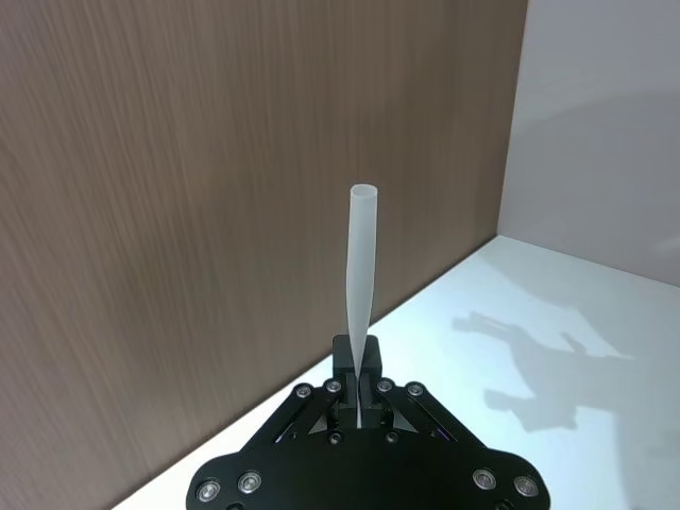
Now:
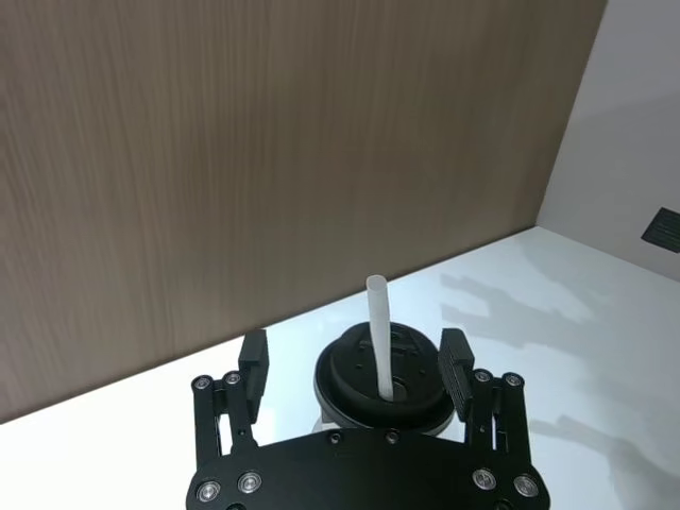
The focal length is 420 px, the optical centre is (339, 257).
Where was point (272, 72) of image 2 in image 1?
[190, 188]
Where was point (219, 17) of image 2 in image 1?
[119, 156]
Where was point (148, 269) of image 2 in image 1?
[100, 409]
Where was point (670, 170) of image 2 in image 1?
[615, 168]
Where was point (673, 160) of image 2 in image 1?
[615, 159]
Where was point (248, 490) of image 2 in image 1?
on the gripper
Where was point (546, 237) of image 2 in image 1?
[513, 247]
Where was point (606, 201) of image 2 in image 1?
[560, 203]
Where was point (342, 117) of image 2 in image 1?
[275, 204]
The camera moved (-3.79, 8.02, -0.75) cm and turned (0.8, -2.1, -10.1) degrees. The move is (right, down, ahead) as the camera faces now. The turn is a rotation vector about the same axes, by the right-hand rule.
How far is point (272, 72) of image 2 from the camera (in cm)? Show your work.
Match in image 1: (190, 188)
Lens distortion: small
Without the rotation = (190, 188) rotated by (-0.8, 2.1, 10.1) degrees = (221, 171)
Shift in y = 171 - 72 = 99 px
Pixels from centre = 171 - 257 = -86 px
Depth = (focal length × move down - pixels from centre × move ahead) / shift = (420 × 8.02 - (-86) × (-0.75)) / 99 = (3368.4 - 64.5) / 99 = 3303.9 / 99 = 33.4 cm
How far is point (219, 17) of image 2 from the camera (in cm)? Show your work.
Match in image 1: (119, 156)
Lens distortion: small
Without the rotation = (119, 156) rotated by (-0.8, 2.1, 10.1) degrees = (159, 129)
Shift in y = 129 - 17 = 112 px
Pixels from centre = 129 - 257 = -128 px
Depth = (focal length × move down - pixels from centre × move ahead) / shift = (420 × 8.02 - (-128) × (-0.75)) / 112 = (3368.4 - 96) / 112 = 3272.4 / 112 = 29.2 cm
